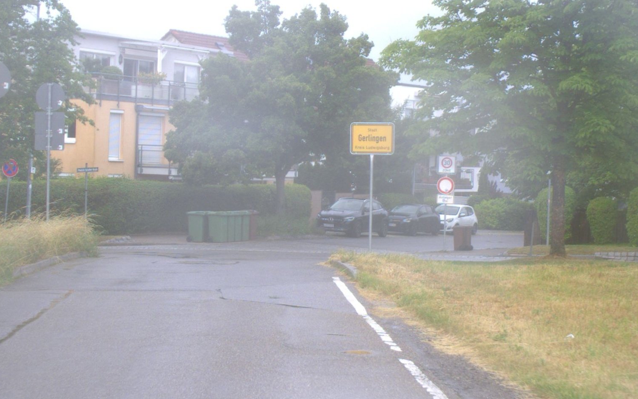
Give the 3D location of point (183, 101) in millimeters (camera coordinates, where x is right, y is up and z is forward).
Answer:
(-6053, 4348, 64787)

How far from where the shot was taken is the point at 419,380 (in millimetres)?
10975

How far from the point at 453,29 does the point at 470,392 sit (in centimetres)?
2237

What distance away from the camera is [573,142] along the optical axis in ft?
103

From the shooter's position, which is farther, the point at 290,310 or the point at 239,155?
the point at 239,155

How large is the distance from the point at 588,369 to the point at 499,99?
18560mm

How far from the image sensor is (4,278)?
64.5 ft

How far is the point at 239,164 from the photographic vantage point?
52.3 m

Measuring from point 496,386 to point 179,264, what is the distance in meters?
15.3

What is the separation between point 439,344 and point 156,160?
4987cm

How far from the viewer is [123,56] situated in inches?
2608

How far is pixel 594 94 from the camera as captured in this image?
3089cm

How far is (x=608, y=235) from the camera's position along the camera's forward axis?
49.0 meters

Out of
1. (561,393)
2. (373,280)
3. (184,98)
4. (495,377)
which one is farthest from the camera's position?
(184,98)

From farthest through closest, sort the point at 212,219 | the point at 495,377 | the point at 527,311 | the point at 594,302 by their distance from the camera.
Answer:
the point at 212,219 > the point at 594,302 > the point at 527,311 > the point at 495,377

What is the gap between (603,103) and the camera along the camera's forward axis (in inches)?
1210

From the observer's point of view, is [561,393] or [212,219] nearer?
[561,393]

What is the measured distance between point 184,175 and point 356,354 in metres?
50.0

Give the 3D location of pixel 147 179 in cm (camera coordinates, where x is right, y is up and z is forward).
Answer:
(-654, 77, 5520)

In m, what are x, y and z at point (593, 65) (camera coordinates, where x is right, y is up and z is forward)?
(5.76, 2.79, 30.55)

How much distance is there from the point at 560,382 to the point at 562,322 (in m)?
4.32

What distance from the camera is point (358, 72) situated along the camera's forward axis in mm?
55808

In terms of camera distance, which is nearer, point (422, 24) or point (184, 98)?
point (422, 24)
